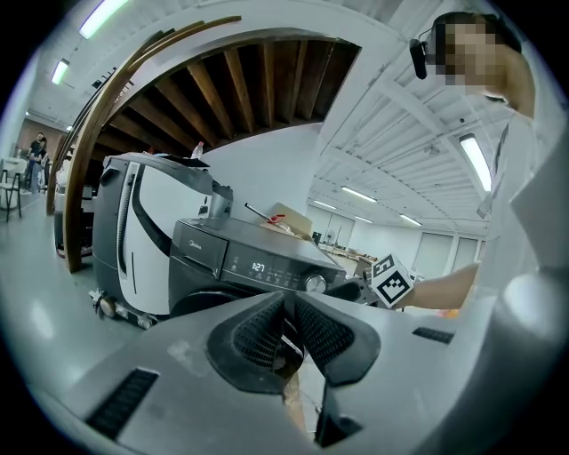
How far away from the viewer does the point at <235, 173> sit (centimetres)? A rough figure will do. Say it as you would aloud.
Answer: One hundred sixty-seven centimetres.
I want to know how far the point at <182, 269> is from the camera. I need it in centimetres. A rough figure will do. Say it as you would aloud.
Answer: Thirty-seven centimetres.
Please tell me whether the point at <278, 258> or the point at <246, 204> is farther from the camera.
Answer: The point at <246, 204>.
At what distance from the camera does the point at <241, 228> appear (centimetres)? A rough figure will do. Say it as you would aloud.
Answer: Sixty centimetres.
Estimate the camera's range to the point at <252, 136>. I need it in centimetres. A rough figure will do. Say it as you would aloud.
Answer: One hundred fifty-nine centimetres.
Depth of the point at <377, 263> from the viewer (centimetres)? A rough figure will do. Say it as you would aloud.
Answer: Twenty-seven centimetres.
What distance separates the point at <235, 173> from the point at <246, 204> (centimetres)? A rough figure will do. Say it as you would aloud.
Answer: Eighty-seven centimetres.
